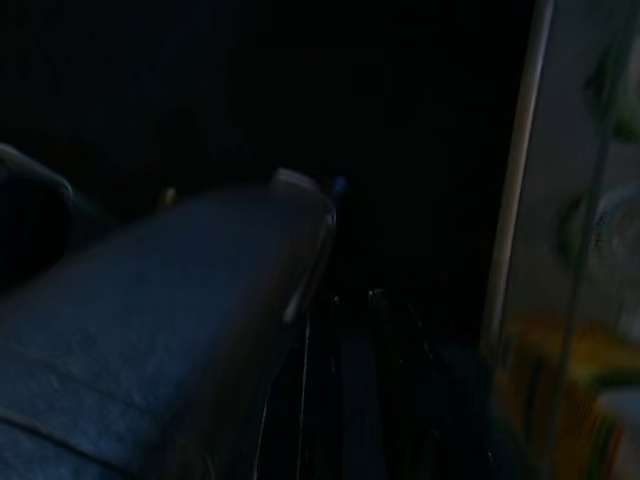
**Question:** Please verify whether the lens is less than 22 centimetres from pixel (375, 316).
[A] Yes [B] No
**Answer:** A

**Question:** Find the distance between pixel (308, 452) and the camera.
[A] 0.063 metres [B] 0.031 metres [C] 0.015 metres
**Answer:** A

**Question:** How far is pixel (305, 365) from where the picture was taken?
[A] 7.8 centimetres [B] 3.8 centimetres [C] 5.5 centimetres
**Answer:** A

